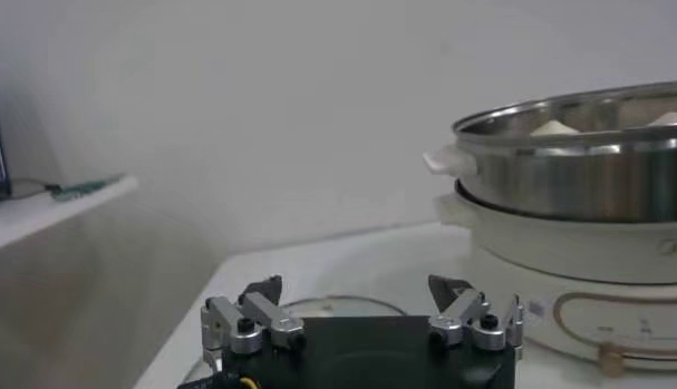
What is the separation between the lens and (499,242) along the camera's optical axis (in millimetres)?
366

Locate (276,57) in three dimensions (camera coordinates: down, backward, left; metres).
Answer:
(-0.247, -0.662, 0.113)

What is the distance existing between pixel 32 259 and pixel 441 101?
91.1 cm

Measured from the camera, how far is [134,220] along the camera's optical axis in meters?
0.759

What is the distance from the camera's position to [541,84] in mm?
662

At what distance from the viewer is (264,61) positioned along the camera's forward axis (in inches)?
26.18

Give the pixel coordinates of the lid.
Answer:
(345, 309)

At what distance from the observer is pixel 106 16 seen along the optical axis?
64.9cm

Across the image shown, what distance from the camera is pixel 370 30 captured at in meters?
0.640

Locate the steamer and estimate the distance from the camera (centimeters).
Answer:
(579, 172), 28.3 centimeters

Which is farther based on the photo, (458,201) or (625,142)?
(458,201)

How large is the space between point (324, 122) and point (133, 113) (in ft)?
1.207

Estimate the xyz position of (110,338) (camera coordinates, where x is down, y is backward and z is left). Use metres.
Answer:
(0.333, -0.836, 0.527)

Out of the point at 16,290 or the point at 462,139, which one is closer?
the point at 462,139

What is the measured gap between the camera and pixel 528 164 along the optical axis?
12.18 inches

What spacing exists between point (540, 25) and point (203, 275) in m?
0.812

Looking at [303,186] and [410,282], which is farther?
[303,186]

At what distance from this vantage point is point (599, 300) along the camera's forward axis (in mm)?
306

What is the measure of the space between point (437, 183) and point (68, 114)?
731 millimetres
